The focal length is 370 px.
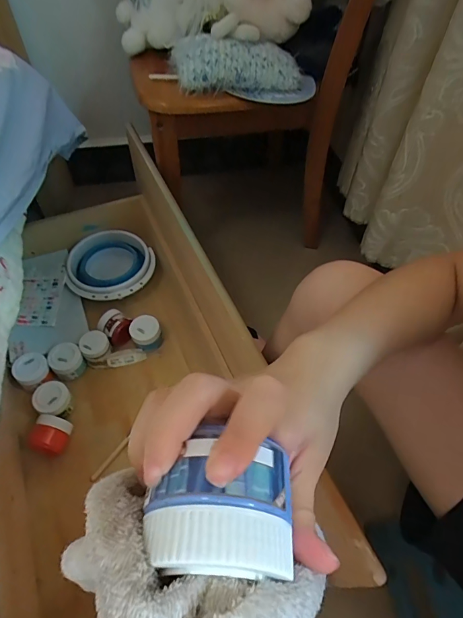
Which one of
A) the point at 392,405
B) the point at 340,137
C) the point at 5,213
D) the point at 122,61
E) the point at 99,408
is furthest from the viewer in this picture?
the point at 340,137

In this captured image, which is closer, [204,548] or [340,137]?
[204,548]

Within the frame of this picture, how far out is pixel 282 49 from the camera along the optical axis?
65.5cm

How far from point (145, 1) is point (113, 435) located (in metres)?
0.796

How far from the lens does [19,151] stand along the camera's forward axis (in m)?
0.610

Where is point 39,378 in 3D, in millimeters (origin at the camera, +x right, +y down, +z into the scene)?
(-364, 131, 710)

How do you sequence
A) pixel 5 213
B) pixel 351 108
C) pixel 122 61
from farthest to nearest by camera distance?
pixel 351 108 > pixel 122 61 > pixel 5 213

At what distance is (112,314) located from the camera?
0.792 m

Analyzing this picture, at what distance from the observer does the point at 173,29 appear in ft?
2.175

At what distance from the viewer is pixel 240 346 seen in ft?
1.777

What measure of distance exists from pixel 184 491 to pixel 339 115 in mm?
1091

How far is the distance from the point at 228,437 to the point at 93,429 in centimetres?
64.1

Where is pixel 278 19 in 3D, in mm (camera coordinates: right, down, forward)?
(77, -479, 619)

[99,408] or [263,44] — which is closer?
[263,44]

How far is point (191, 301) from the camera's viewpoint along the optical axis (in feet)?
2.381

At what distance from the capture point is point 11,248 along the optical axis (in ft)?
1.817

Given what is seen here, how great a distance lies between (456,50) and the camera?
19.74 inches

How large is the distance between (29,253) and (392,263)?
0.819 meters

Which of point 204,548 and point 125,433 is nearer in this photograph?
point 204,548

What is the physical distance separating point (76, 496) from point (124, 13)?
2.935ft

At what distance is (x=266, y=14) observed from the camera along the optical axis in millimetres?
616

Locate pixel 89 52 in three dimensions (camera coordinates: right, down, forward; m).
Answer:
(-0.312, -0.566, 0.826)

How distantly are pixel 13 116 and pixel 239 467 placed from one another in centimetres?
71.0
